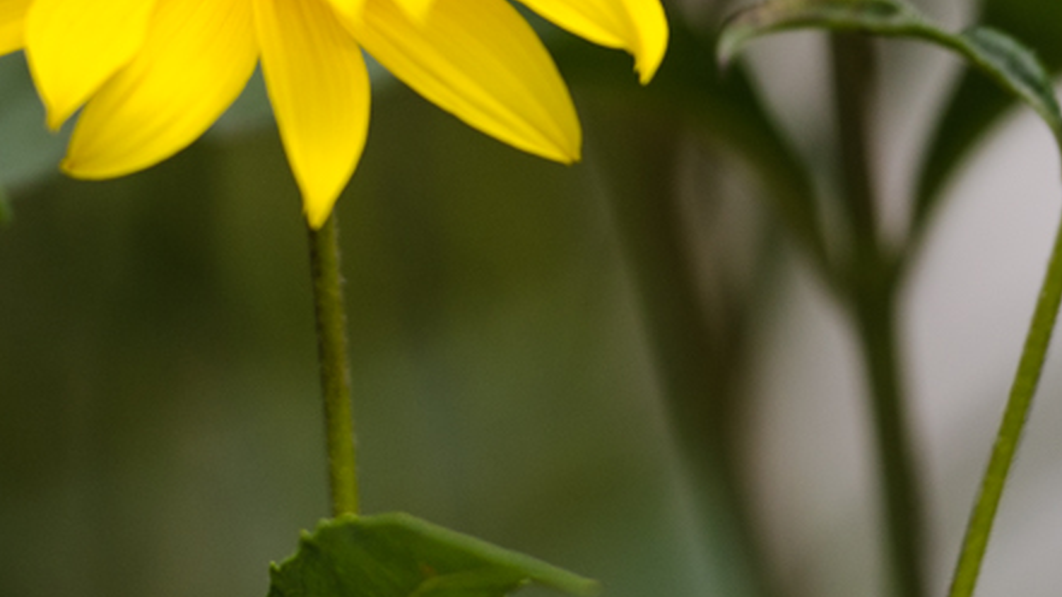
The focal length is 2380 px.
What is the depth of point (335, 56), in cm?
17.4
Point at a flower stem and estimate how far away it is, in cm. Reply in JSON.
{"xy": [333, 367], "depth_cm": 17.3}
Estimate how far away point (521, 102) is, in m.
0.172
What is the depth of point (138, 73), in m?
0.170
